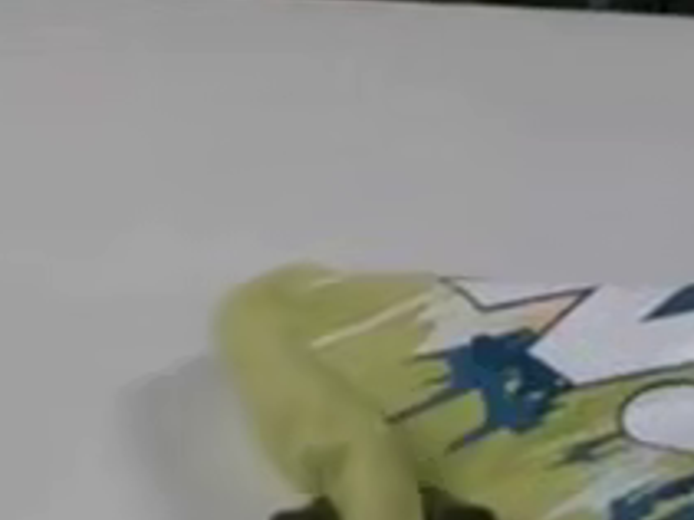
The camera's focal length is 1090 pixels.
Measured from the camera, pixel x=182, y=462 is 0.254 meters away.
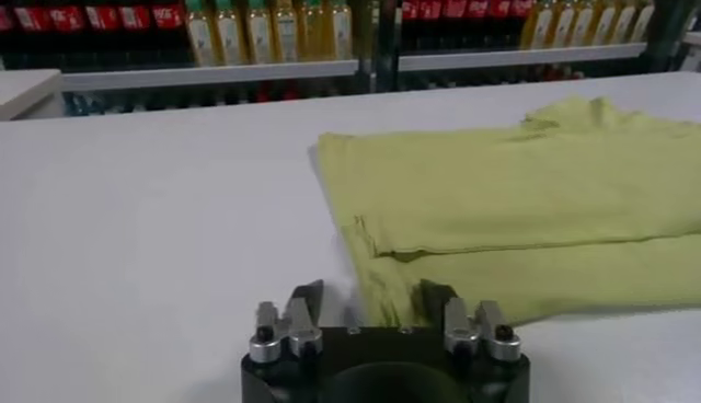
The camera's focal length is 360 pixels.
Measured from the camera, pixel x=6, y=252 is 0.266 meters away.
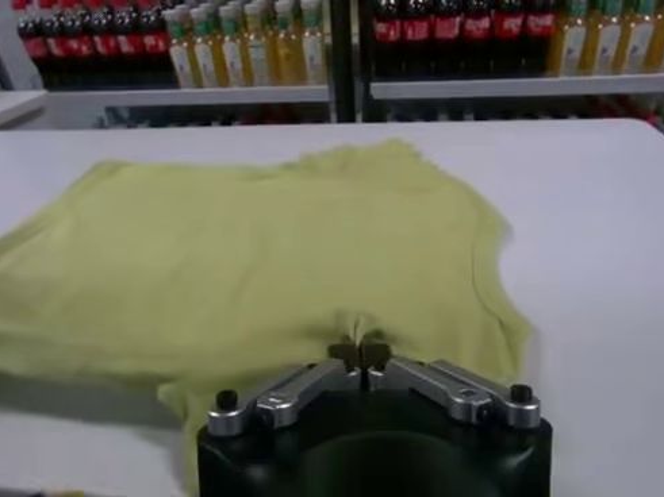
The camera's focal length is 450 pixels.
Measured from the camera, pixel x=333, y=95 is 1.091 meters away.
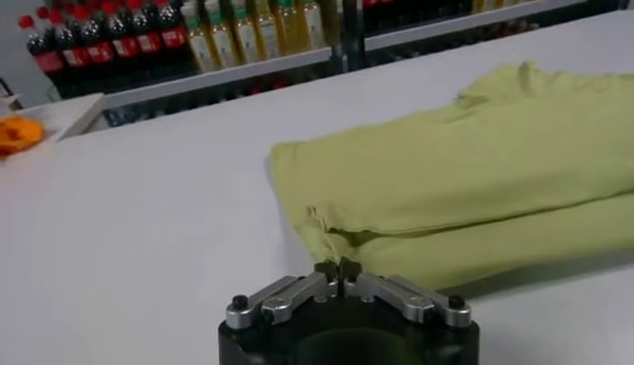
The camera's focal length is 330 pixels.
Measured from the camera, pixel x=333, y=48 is 1.048 meters away.
